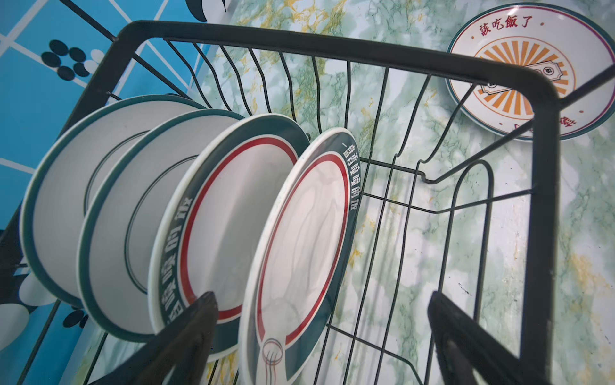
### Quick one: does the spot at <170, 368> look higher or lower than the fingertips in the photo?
Lower

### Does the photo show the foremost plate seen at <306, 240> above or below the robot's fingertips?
Above

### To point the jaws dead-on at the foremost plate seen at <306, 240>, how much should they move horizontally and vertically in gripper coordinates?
9 mm to the left, 26 mm down

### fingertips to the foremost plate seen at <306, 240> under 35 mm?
No

